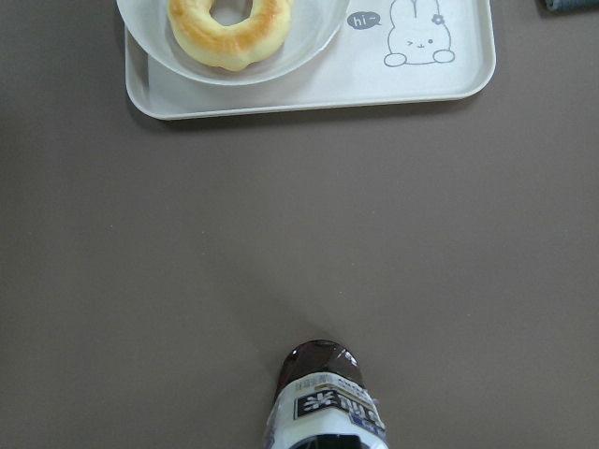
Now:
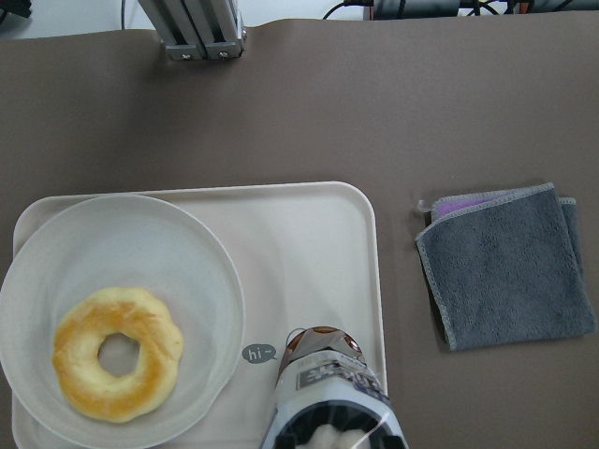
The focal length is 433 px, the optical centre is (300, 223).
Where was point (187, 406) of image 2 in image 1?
[297, 61]
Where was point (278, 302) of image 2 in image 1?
out of view
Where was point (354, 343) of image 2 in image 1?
out of view
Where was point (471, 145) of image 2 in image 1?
out of view
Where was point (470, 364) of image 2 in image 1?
[570, 28]
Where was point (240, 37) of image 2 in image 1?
out of view
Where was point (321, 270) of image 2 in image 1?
out of view
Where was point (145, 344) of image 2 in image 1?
out of view
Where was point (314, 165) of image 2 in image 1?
out of view
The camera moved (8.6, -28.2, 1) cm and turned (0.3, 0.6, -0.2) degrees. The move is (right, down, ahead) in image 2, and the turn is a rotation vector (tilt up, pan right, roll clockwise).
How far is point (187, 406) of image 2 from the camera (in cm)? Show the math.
Match in image 1: (297, 61)
Lens distortion: small
Without the rotation = (297, 61) rotated by (-0.3, -0.6, 0.2) degrees = (293, 64)
Disparity in y = 64 - 406 = -342 px
Pixels from centre = 64 - 223 = -159 px
Depth = (focal length * move down - pixels from centre * move ahead) / disparity = (433 * (-28.2) - (-159) * 1) / (-342) = (-12210.6 - (-159)) / (-342) = -12051.6 / (-342) = 35.2 cm
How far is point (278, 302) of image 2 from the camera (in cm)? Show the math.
Match in image 1: out of view, so can't triangulate
Estimated depth: about 36.8 cm
